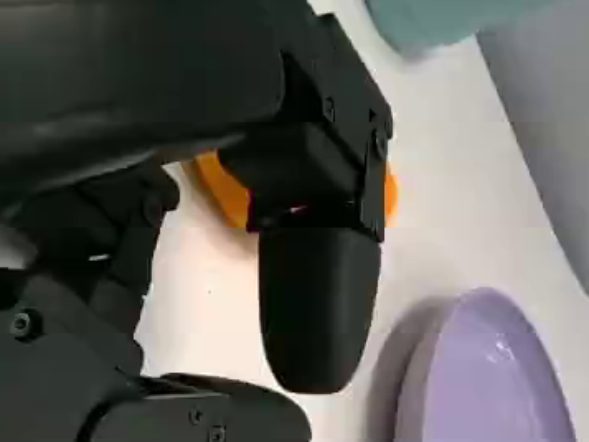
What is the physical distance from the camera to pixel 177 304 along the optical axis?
20.1cm

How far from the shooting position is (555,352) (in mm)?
451

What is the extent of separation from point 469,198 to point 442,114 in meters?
0.05

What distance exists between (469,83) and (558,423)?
8.98 inches

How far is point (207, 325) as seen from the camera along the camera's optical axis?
0.21m

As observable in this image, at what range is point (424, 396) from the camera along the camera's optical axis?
24.5 centimetres

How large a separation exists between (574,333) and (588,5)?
24.5cm

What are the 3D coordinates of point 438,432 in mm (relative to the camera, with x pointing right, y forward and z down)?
(66, 290, 97)

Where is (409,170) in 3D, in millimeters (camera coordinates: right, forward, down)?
(60, 346, -26)

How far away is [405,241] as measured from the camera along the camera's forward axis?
0.32 meters

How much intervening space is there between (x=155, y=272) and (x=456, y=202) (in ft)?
0.75

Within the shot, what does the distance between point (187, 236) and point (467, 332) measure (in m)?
0.18

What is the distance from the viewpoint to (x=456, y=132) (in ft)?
1.34

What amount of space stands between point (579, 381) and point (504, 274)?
0.446 ft

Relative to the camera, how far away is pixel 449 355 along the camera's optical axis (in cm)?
31.4

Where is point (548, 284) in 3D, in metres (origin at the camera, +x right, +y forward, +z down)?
(0.188, 0.478, 0.047)

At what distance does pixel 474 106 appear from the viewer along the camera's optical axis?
0.44 meters

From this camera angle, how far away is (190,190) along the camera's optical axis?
8.61 inches
